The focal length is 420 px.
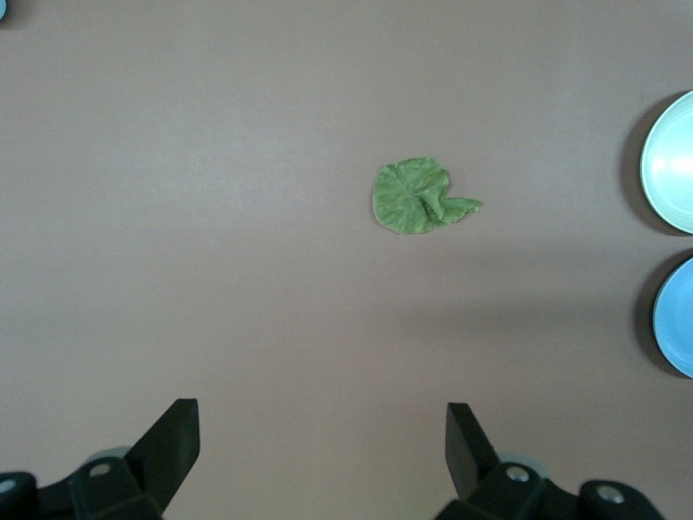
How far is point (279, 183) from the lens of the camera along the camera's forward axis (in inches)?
24.05

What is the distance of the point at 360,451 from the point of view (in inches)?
26.21

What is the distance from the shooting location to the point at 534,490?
9.9cm

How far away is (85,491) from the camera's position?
10.1 centimetres

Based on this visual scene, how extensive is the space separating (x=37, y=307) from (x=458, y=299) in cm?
65.2

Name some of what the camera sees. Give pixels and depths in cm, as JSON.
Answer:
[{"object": "lettuce", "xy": [417, 195], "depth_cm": 59.9}]

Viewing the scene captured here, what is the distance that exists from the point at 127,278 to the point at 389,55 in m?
0.507

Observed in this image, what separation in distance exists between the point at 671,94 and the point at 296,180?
53.4cm

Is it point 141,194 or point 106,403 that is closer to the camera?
point 141,194

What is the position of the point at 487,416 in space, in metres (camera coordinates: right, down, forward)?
(0.215, 0.236, 0.650)

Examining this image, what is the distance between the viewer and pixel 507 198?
0.602 m

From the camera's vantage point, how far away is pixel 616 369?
2.076ft

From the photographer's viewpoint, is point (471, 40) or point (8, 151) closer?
point (471, 40)

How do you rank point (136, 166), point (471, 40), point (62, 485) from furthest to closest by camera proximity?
point (136, 166)
point (471, 40)
point (62, 485)

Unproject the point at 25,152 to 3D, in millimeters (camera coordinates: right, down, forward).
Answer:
(-482, -167, 617)

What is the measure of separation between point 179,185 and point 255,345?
0.866 ft

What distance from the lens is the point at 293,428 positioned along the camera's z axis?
2.181 feet

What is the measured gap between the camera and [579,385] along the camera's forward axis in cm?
63.8
